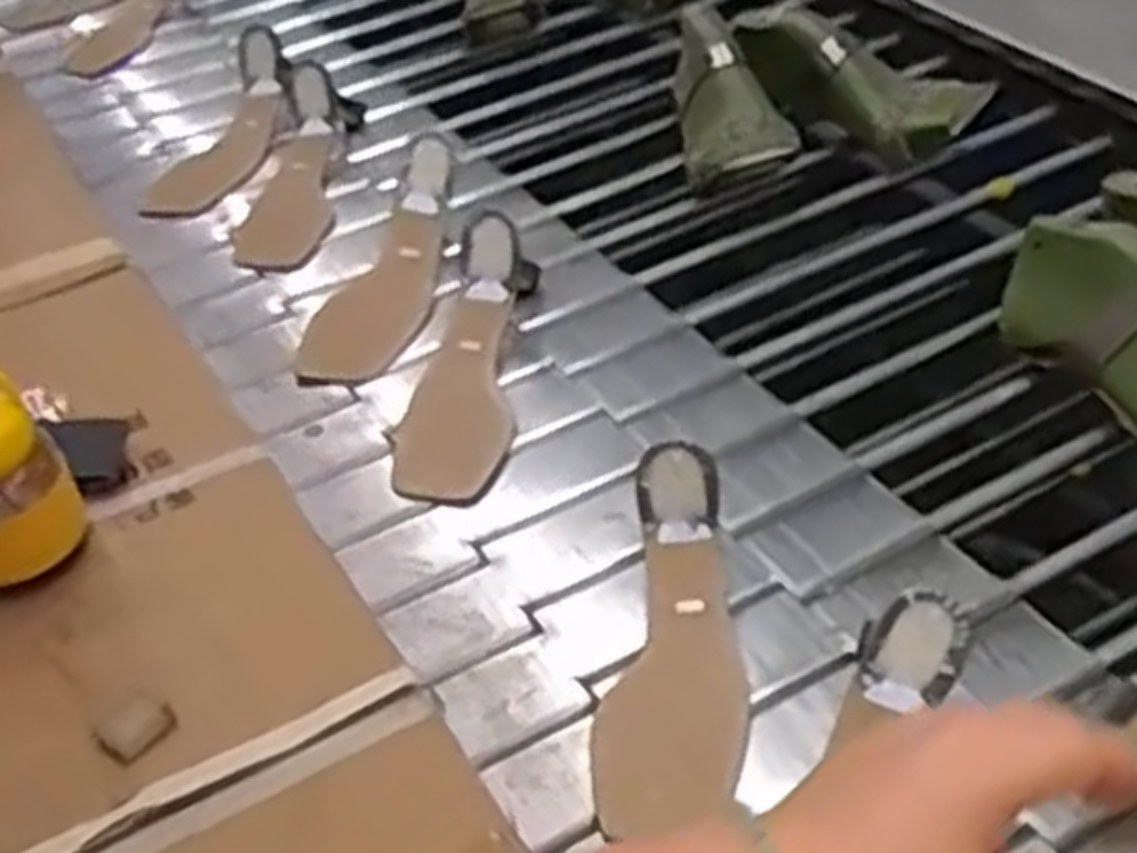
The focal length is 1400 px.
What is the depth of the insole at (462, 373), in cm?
92.2
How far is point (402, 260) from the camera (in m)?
1.004
